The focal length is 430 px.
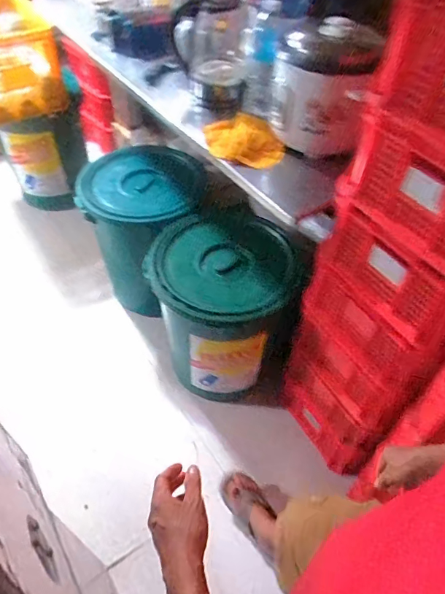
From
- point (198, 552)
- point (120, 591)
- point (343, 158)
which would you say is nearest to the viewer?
point (198, 552)

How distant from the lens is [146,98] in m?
1.197

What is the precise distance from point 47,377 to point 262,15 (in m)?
1.361

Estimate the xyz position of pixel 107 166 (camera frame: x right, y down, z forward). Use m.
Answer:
(-0.396, -0.449, 1.470)

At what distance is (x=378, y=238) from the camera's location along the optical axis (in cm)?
80.4

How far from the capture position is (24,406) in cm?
153.8

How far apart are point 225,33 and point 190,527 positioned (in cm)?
116.3

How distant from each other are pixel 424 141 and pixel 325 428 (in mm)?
887

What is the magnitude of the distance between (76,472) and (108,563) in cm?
27.3

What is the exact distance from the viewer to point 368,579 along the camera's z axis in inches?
15.88

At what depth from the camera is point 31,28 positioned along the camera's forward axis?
57.02 inches

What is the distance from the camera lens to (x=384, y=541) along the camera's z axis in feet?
1.365

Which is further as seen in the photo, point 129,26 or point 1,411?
point 1,411

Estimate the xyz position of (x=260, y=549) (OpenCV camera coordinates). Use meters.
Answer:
(0.105, 0.692, 1.168)

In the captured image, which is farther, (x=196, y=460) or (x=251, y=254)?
(x=196, y=460)

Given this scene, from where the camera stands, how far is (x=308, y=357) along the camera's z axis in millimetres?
1197

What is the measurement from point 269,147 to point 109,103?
1.332 m

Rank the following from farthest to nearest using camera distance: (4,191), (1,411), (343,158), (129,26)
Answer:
(4,191)
(1,411)
(129,26)
(343,158)

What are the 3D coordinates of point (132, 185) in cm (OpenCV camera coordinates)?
(-29.5, -36.4, 139.5)

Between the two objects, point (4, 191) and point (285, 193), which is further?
point (4, 191)

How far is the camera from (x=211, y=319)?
3.588ft

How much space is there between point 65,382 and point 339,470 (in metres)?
1.000

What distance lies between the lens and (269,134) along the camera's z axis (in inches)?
40.18
